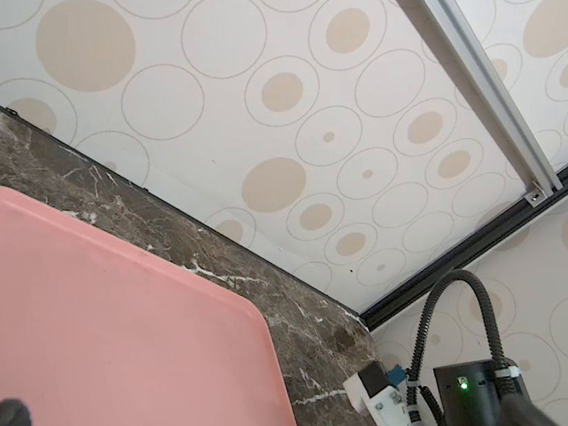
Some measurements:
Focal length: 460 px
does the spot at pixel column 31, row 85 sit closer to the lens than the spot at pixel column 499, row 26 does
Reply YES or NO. YES
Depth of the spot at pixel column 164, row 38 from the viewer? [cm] 51.4
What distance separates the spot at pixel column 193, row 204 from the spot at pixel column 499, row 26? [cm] 49.2
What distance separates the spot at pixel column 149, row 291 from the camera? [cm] 49.0
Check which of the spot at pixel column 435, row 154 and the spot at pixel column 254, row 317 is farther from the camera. spot at pixel column 435, row 154
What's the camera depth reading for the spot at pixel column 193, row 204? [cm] 69.3
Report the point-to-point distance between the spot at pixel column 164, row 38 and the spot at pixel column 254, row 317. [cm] 35.2
